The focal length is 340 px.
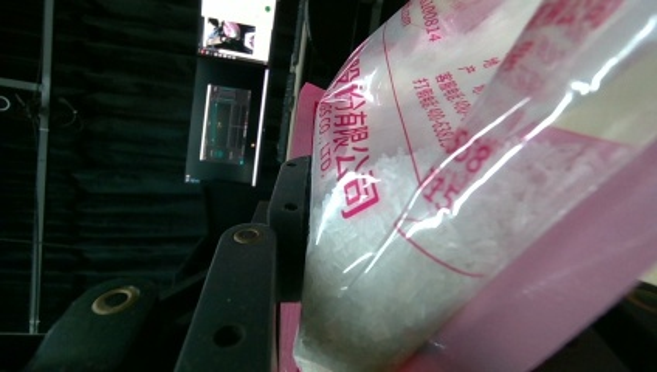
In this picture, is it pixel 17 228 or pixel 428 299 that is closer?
pixel 428 299

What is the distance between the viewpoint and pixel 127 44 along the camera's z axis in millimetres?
1834

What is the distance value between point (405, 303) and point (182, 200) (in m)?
2.14

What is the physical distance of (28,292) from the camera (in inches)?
83.00

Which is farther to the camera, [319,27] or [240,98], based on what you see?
[240,98]

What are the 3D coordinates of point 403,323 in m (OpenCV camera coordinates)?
(0.016, 0.028, 0.070)

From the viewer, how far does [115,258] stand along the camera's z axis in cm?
206.2

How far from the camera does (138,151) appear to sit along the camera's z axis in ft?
6.38

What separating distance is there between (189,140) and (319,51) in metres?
1.04

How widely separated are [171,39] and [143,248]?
124.1 centimetres

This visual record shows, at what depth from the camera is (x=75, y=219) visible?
2.01 meters

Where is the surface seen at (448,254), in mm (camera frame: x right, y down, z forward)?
(23, 13, 63)

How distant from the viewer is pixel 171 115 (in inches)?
74.94

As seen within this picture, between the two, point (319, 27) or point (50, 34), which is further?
point (50, 34)

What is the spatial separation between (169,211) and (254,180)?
0.61 metres

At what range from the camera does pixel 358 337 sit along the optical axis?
7.4cm

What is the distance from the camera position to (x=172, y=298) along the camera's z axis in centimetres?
6.7
